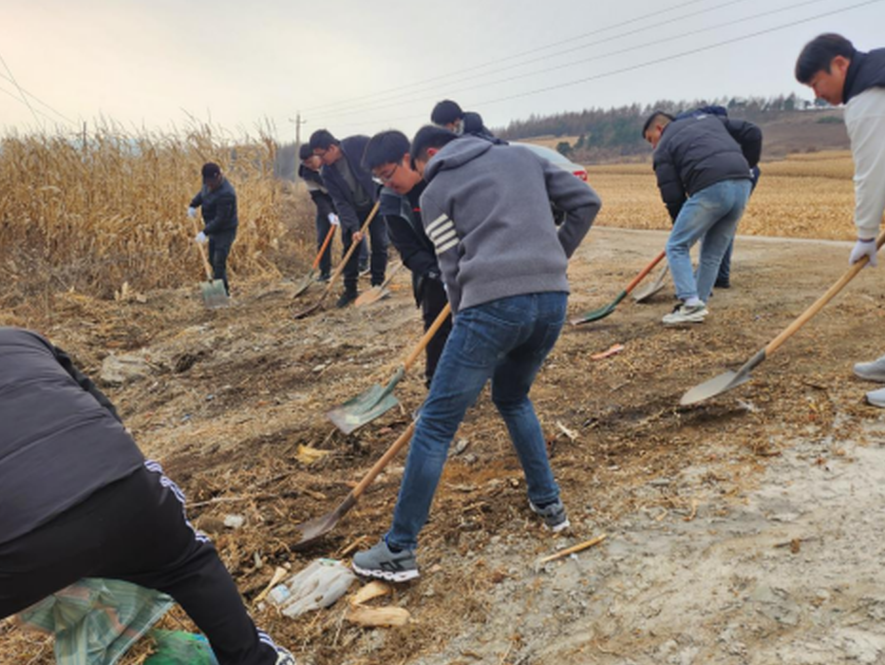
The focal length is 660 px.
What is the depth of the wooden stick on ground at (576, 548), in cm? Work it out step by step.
Edges: (537, 564), (606, 536)
Physical span ≈ 28.8 cm
Span in pixels = sqrt((606 - 537)^2 + (564 - 536)^2) = 74 px
Depth = focal length * physical span / span in pixels = 660 * 28.8 / 74 = 256.9 cm
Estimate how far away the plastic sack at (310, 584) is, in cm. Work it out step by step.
Edges: (280, 612), (348, 565)
Physical span ≈ 32.5 cm
Span in pixels = sqrt((348 - 280)^2 + (612 - 565)^2) = 83 px
Depth = focal length * physical span / span in pixels = 660 * 32.5 / 83 = 258.4 cm
